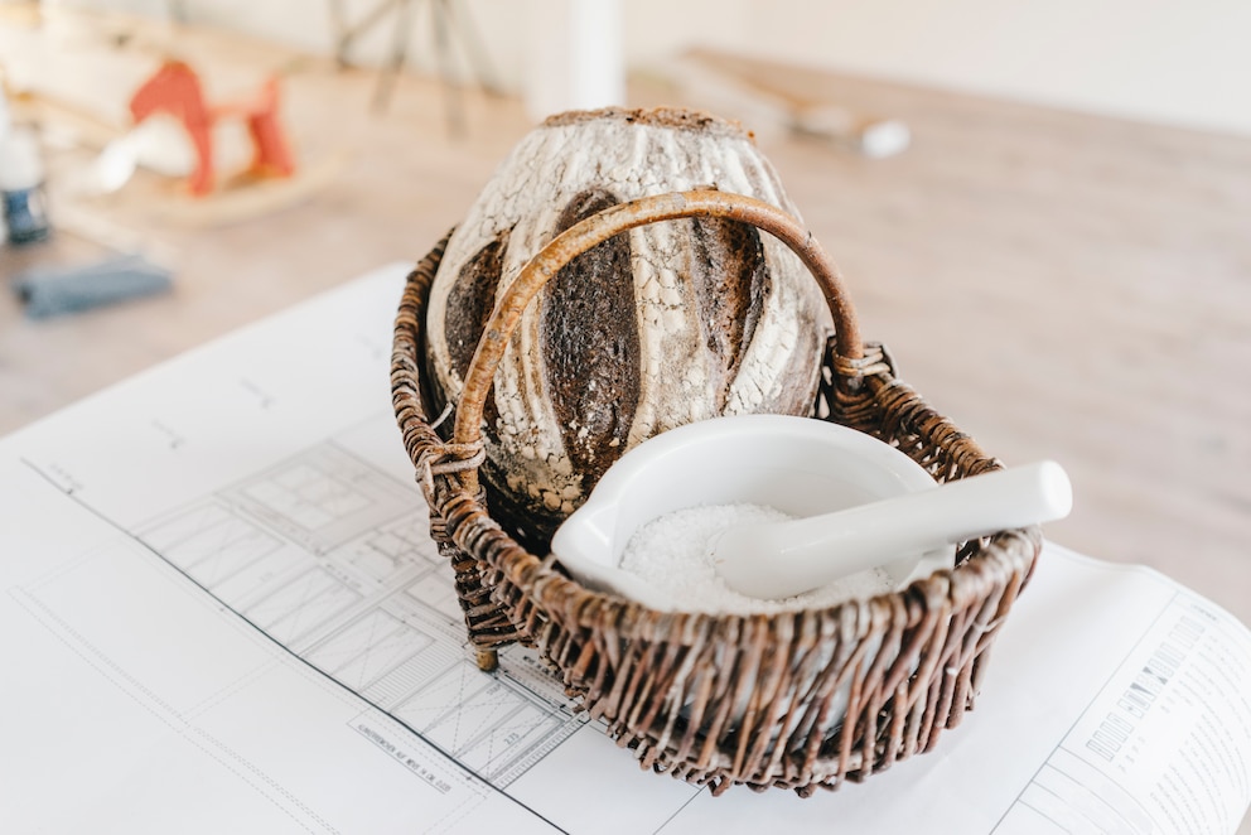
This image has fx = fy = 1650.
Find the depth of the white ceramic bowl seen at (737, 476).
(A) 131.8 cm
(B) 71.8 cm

(B) 71.8 cm

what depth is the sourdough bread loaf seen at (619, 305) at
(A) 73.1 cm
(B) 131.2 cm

(A) 73.1 cm

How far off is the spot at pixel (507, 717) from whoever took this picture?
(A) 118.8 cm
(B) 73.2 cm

(B) 73.2 cm

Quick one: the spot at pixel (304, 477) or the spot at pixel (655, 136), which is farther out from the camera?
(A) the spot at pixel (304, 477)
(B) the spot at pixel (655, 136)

(A) the spot at pixel (304, 477)

